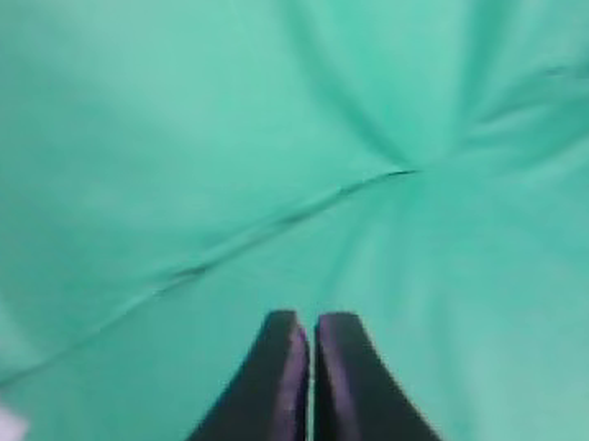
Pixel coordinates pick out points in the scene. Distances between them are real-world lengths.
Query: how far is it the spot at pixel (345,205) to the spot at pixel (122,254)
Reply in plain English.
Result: The spot at pixel (345,205) and the spot at pixel (122,254) are 20.2 centimetres apart.
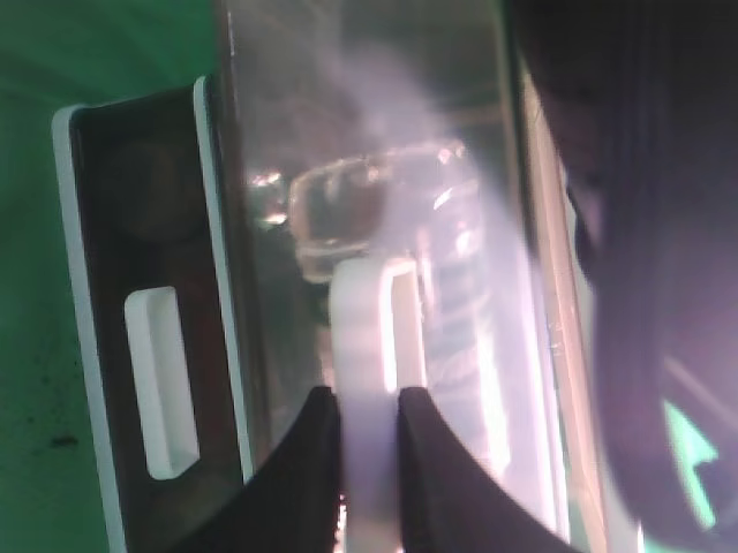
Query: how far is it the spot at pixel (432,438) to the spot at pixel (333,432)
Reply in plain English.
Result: The spot at pixel (432,438) and the spot at pixel (333,432) are 1.7 centimetres apart.
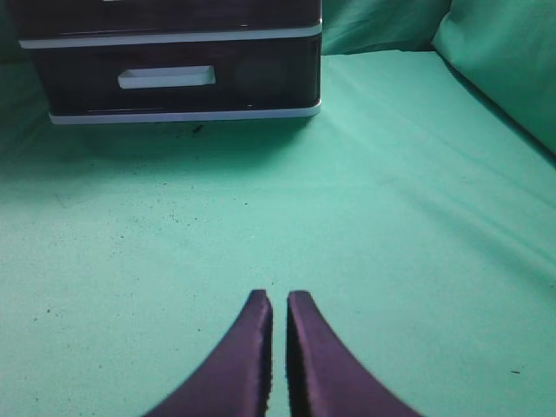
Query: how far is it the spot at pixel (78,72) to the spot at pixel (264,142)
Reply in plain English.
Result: The spot at pixel (78,72) and the spot at pixel (264,142) are 22.6 centimetres apart.
